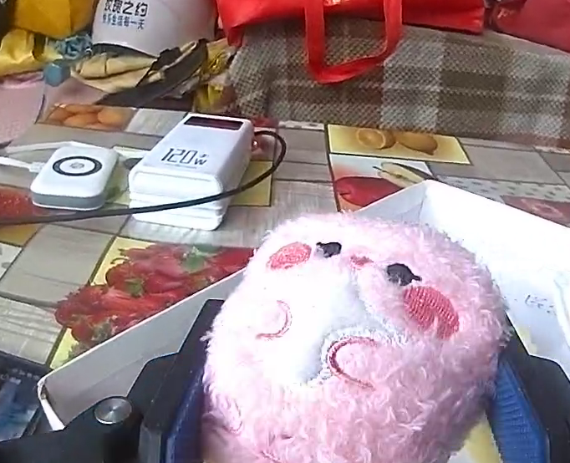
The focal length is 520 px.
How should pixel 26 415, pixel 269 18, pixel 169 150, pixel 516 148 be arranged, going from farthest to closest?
pixel 269 18 > pixel 516 148 > pixel 169 150 > pixel 26 415

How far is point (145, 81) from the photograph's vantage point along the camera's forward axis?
0.709 meters

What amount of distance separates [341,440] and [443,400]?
19mm

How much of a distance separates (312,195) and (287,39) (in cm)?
32.6

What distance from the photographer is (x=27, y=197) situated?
1.191 feet

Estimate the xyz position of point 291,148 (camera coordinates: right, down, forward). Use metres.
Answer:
(0.006, -0.085, 0.523)

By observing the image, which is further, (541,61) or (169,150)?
(541,61)

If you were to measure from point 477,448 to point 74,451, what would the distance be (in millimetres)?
178

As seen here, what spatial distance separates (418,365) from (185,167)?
0.294 m

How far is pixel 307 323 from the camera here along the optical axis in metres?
0.092

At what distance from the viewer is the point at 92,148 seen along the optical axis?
0.432 m

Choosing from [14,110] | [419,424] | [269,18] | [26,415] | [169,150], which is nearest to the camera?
[419,424]

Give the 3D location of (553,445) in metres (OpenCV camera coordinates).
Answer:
(0.041, 0.035, 0.068)

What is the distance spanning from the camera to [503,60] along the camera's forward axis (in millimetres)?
657

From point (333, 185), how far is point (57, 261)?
0.248m

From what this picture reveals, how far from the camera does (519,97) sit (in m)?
0.676

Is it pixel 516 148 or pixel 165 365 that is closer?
pixel 165 365

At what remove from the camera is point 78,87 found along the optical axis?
0.706 meters

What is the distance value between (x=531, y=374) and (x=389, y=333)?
1.12 inches

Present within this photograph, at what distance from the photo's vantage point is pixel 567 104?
0.662 m

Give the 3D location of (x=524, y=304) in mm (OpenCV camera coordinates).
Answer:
(149, 48, 298)

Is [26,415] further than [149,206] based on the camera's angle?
No

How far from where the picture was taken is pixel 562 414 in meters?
0.074
